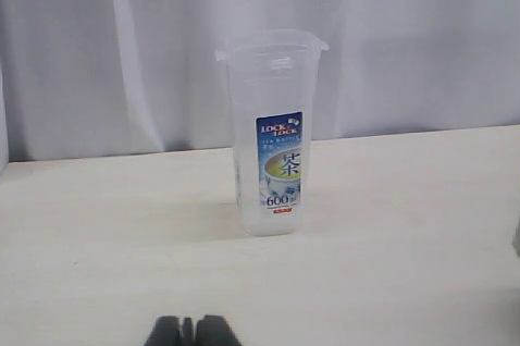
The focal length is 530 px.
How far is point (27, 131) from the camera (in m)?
0.67
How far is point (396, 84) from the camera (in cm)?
64.7
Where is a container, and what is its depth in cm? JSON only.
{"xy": [271, 64], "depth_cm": 41.5}
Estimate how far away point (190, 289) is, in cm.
44.1
